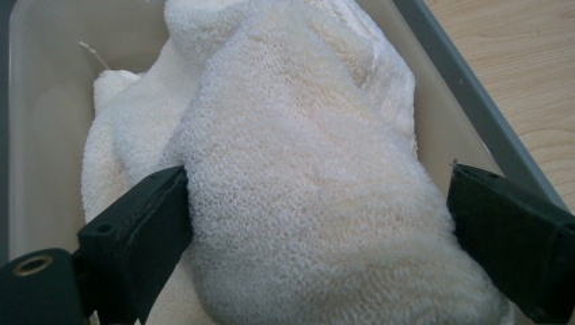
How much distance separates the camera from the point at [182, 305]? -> Around 10.5 cm
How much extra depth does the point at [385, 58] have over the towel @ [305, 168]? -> Around 5.3 cm
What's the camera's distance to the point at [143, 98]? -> Around 13.9 cm
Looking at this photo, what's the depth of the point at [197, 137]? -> Around 8.6 cm
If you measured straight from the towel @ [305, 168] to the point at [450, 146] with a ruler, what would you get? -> Around 9.9 cm
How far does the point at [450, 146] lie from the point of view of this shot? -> Around 14.2 cm
